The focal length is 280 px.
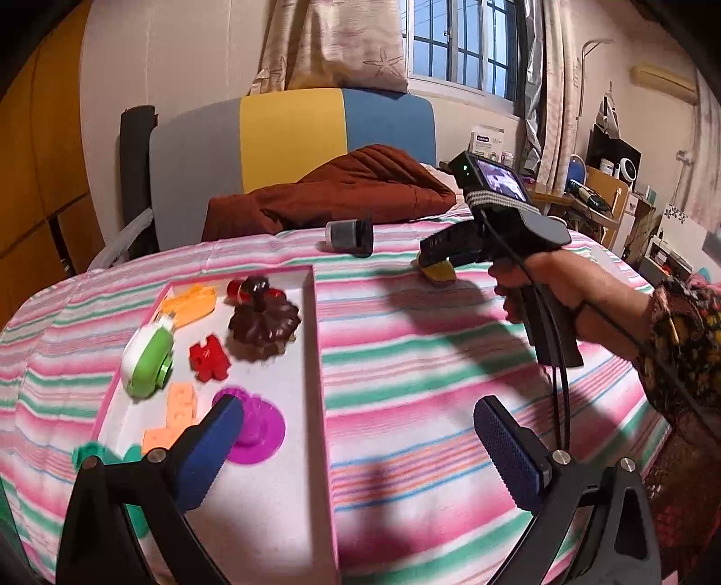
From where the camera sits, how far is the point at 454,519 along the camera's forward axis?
0.129 meters

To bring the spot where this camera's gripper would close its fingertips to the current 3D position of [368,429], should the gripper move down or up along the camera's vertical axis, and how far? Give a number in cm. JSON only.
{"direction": "down", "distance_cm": 4.7}

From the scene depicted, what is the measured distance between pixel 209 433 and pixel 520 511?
191mm

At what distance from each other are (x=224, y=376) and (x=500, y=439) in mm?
208

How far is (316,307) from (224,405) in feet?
0.538

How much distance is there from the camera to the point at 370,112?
2.709 ft

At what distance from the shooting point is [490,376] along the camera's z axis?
8.80 inches

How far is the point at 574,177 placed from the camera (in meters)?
1.254

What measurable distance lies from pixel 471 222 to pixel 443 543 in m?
0.240

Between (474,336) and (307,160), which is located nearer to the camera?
(474,336)

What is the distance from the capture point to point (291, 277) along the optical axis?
30.7cm

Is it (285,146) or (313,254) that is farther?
(285,146)

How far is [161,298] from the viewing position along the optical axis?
26.1cm

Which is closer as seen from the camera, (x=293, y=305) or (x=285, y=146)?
(x=293, y=305)

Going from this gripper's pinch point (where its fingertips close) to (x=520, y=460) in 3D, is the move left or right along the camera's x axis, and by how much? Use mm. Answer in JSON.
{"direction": "right", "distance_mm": 51}

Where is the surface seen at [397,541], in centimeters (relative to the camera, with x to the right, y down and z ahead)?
(2.3, 13.4, 12.0)

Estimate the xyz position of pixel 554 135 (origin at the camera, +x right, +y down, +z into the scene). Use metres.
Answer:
(1.139, -1.033, 1.045)

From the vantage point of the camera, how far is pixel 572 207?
124.3 centimetres

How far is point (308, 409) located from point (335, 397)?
0.078ft

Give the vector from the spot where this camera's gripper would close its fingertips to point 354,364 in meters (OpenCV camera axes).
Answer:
(-0.003, 0.009, 0.103)

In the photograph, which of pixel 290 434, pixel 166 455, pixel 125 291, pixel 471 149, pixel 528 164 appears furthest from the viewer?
pixel 528 164

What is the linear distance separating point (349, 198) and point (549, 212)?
4.274 feet

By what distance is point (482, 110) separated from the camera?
3.615 ft

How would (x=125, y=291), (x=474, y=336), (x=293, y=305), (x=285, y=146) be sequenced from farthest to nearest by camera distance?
1. (x=285, y=146)
2. (x=125, y=291)
3. (x=474, y=336)
4. (x=293, y=305)

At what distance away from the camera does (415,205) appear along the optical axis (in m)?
0.477

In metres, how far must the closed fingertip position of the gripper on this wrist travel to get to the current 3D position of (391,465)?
0.075

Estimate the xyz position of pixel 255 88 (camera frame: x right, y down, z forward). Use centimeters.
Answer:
(-42.4, -92.6, 79.8)
